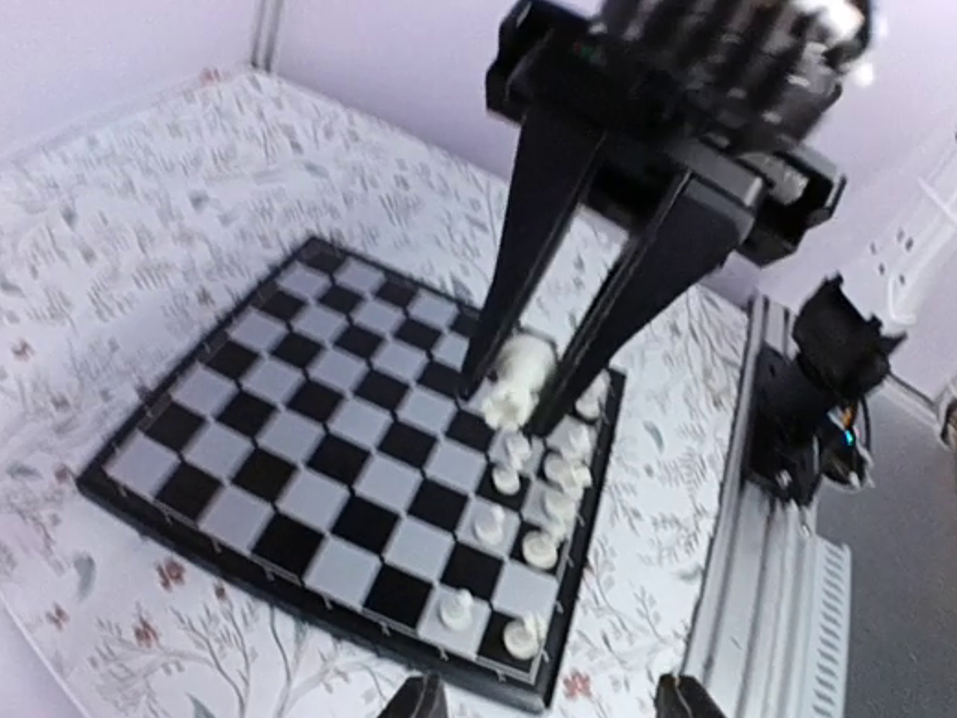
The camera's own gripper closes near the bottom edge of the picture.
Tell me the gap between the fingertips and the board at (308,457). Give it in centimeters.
Approx. 28.4 centimeters.
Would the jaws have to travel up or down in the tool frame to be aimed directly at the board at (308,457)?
Down.
